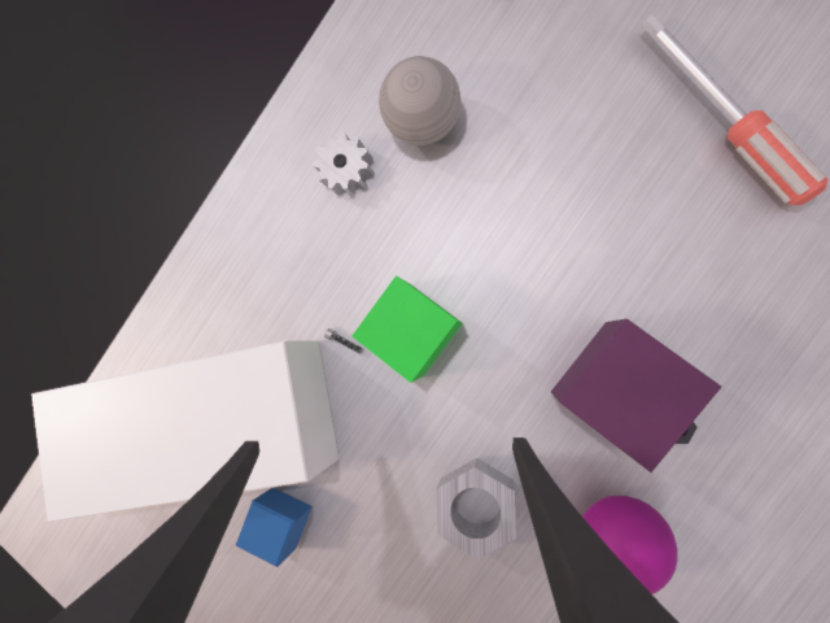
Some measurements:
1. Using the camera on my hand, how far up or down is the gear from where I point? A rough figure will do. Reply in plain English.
Move 3 inches up.
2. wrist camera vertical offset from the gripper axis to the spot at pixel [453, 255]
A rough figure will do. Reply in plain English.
Target offset 1 inch up.
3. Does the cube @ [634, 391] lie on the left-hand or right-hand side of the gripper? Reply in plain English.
Right, I think.
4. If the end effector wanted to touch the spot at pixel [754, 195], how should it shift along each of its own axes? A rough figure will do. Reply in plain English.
Travel 7 inches to the right, 2 inches up and 5 inches forward.
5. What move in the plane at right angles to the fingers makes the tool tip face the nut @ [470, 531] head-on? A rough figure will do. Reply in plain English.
Go 1 inch to the right and 4 inches down.
